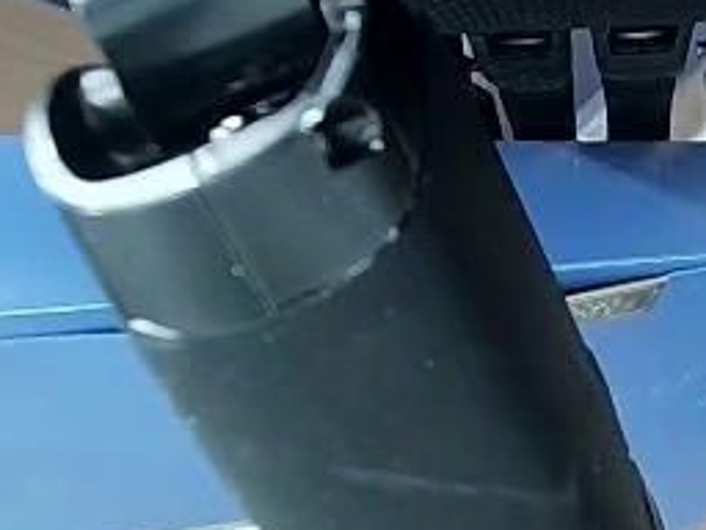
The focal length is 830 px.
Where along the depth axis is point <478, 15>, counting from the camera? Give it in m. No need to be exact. about 0.07 m
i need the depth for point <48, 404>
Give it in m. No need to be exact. about 0.12 m
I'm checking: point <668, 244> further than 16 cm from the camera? no
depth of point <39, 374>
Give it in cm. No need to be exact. about 11 cm
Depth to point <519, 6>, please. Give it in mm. about 66 mm
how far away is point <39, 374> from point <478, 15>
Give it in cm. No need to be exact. about 7 cm
